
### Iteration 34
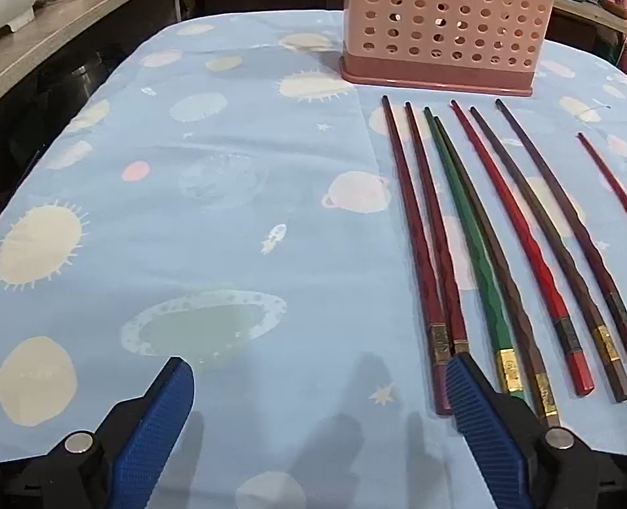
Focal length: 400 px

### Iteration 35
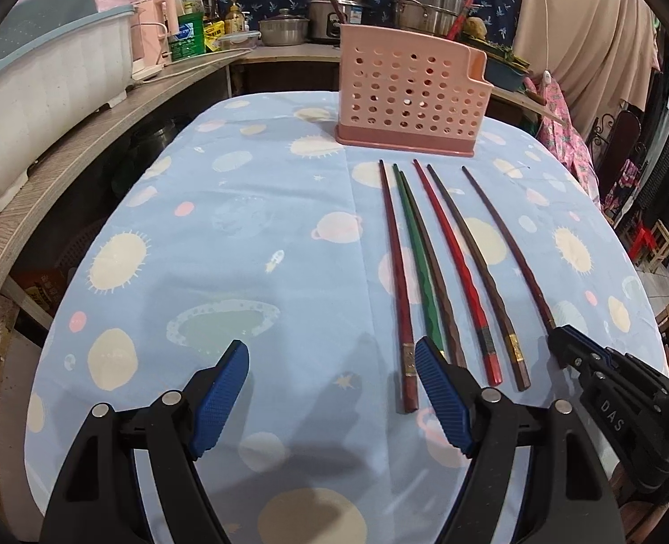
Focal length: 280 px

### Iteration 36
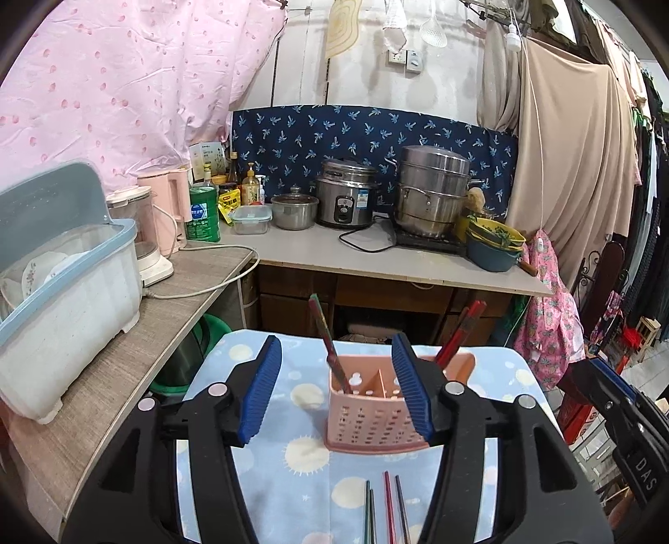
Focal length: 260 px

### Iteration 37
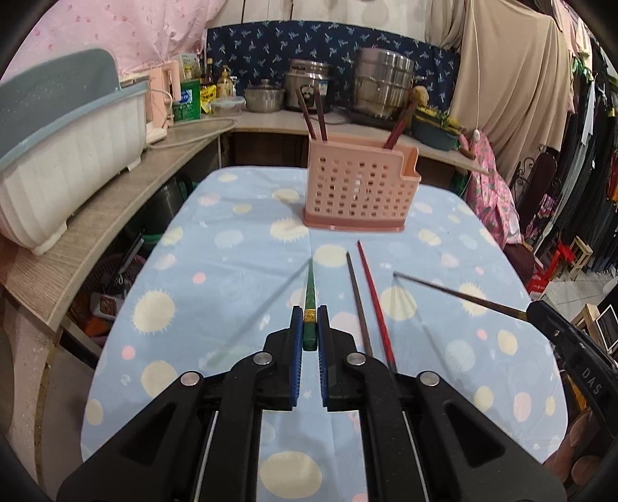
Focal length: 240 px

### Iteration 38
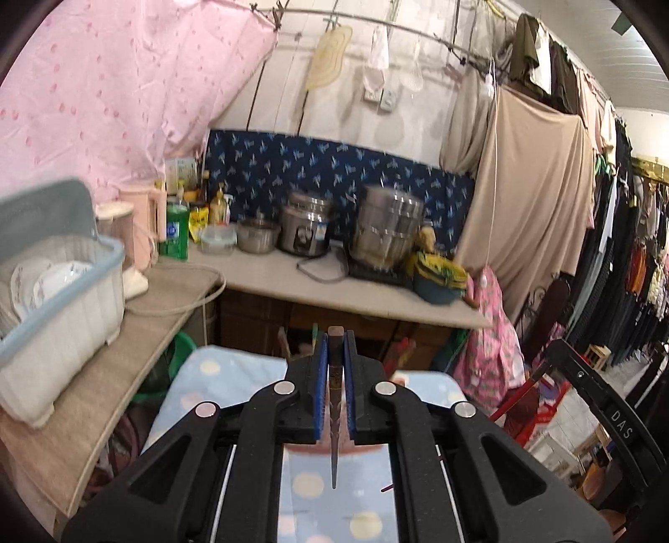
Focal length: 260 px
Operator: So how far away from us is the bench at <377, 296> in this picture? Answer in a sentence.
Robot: The bench at <377, 296> is at a depth of 92.9 centimeters.
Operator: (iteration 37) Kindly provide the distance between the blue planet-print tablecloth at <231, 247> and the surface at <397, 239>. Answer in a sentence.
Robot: Between the blue planet-print tablecloth at <231, 247> and the surface at <397, 239>, the distance is 27.4 centimeters.
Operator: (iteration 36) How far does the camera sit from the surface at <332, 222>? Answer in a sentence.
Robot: Along the camera's viewing axis, the surface at <332, 222> is 99.2 centimeters out.
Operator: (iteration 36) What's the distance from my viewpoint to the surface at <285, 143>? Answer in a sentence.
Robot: The range from the camera to the surface at <285, 143> is 112.8 centimeters.
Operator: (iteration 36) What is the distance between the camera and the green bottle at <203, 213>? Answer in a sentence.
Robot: The green bottle at <203, 213> lies at roughly 72.3 centimeters from the camera.
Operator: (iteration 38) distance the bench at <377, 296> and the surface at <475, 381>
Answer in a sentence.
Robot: The 3D distance between the bench at <377, 296> and the surface at <475, 381> comes to 64.8 centimeters.
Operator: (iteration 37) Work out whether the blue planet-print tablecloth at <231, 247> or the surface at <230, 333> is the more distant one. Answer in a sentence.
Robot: In terms of distance to the camera, between the blue planet-print tablecloth at <231, 247> and the surface at <230, 333> the larger belongs to the blue planet-print tablecloth at <231, 247>.
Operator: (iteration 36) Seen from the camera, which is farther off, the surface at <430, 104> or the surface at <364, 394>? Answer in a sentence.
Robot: Comparing the surface at <364, 394> and the surface at <430, 104>, the more distant object is the surface at <430, 104>.
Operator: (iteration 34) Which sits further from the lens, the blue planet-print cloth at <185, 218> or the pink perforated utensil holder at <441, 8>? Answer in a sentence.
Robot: Of the pink perforated utensil holder at <441, 8> and the blue planet-print cloth at <185, 218>, the more distant from the viewpoint is the pink perforated utensil holder.
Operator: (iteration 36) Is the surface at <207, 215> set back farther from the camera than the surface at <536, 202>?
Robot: no
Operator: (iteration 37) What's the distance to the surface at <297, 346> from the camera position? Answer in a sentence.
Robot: The camera is separated from the surface at <297, 346> by 8.7 centimeters.
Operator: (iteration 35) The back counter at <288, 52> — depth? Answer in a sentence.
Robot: The camera sees the back counter at <288, 52> at a depth of 60.1 centimeters.
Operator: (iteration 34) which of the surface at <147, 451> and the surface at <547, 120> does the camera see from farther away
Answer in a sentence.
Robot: Seen from the camera, of the surface at <147, 451> and the surface at <547, 120> the further one is the surface at <547, 120>.
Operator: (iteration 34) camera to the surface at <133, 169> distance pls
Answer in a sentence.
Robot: The surface at <133, 169> lies at roughly 24.2 centimeters from the camera.
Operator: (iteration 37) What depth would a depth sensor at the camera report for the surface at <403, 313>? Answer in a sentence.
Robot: The surface at <403, 313> has a depth from the camera of 28.2 centimeters.
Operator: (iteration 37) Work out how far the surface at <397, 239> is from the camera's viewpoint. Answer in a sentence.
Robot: The surface at <397, 239> sits 39.1 centimeters from the camera.
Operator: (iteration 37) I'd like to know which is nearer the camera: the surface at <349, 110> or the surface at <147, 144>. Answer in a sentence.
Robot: Between the surface at <147, 144> and the surface at <349, 110>, the nearer to the camera turns out to be the surface at <147, 144>.
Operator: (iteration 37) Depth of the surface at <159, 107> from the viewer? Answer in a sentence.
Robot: The distance between the camera and the surface at <159, 107> comes out to 54.0 centimeters.
